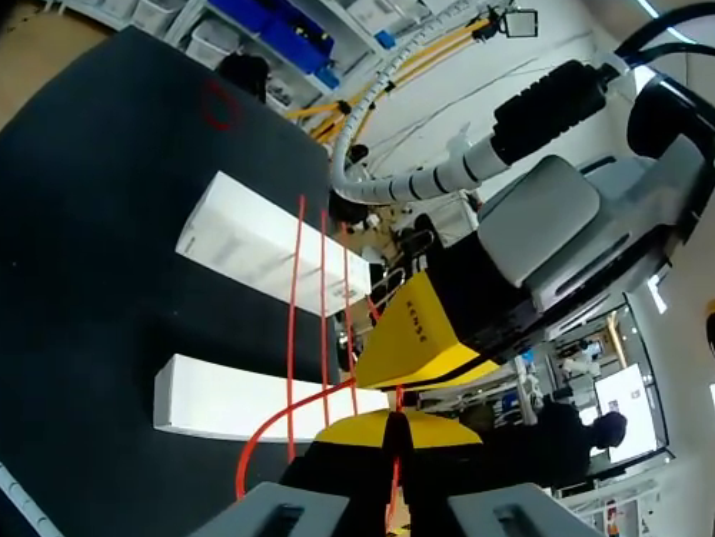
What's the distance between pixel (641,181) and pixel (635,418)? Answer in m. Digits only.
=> 2.114
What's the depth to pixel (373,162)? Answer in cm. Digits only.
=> 279.3
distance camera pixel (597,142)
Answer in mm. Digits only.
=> 2458
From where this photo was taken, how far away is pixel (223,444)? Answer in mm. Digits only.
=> 290
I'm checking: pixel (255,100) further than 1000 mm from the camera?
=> no
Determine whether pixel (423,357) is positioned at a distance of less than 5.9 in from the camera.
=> yes
